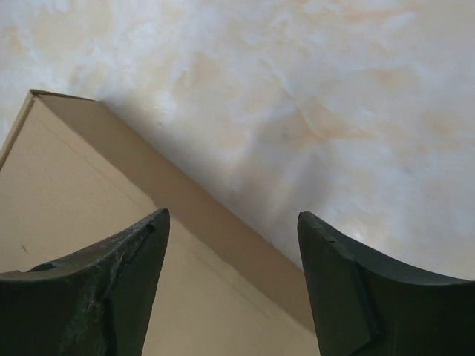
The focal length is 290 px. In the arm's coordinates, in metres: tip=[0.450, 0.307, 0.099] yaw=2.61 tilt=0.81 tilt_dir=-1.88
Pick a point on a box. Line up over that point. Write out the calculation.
Box: at (82, 177)
Where the gripper would land: (254, 197)
Error right in the picture ≈ -0.102 m
Error up in the picture ≈ 0.018 m
Picture right, in the arm's axes = (cos(yaw), sin(yaw)) = (cos(2.61), sin(2.61)) = (-0.862, 0.507)
Picture up, in the arm's axes = (-sin(yaw), cos(yaw)) = (-0.507, -0.862)
Move = error right * picture right + error up * picture up = -0.102 * (-0.862, 0.507) + 0.018 * (-0.507, -0.862) = (0.079, -0.067) m
Target = tip + move = (0.450, 0.307) + (0.079, -0.067) = (0.529, 0.240) m
Length of the move = sqrt(0.079^2 + (-0.067)^2) = 0.104 m
Lined up before the move (within 0.02 m)? 0.104 >= 0.02, so no
